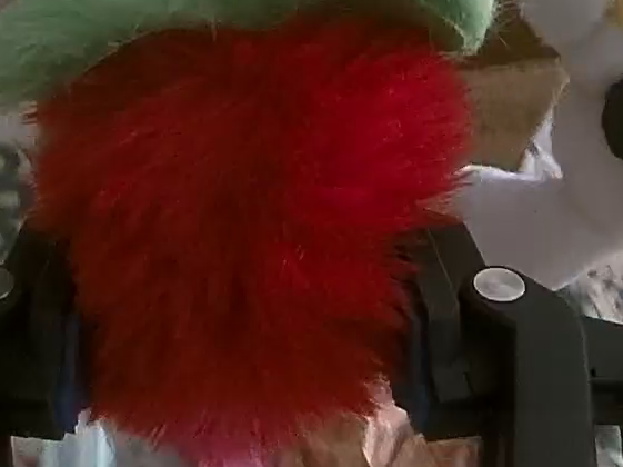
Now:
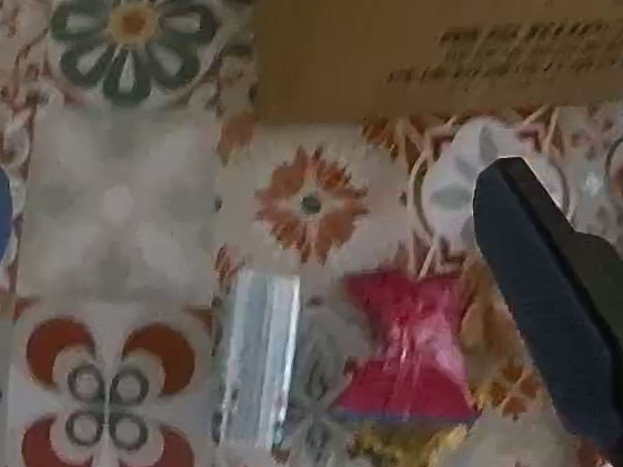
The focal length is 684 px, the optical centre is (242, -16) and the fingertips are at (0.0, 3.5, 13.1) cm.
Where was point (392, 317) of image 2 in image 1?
[201, 457]
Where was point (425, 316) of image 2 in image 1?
[236, 455]
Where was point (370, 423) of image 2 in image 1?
out of view
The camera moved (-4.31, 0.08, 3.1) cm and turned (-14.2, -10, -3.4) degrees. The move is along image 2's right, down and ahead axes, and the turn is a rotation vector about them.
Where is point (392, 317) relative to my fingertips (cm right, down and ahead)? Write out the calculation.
Same point in image 1: (201, 457)
Lens distortion: too large to triangulate
Depth by eye ≈ 25.4 cm
Right of the camera ≈ 6.2 cm
Down from the camera ≈ 13.7 cm
From the fingertips = (right, down, depth) − fingertips = (6.2, 13.7, 25.4) − (0.0, 3.5, 13.1) = (6.2, 10.2, 12.3) cm
Between the fingers? no
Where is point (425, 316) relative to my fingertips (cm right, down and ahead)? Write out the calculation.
Same point in image 1: (236, 455)
Lens distortion: too large to triangulate
Depth by eye ≈ 25.7 cm
Right of the camera ≈ 7.8 cm
Down from the camera ≈ 14.0 cm
From the fingertips = (right, down, depth) − fingertips = (7.8, 14.0, 25.7) − (0.0, 3.5, 13.1) = (7.8, 10.5, 12.6) cm
Between the fingers? no
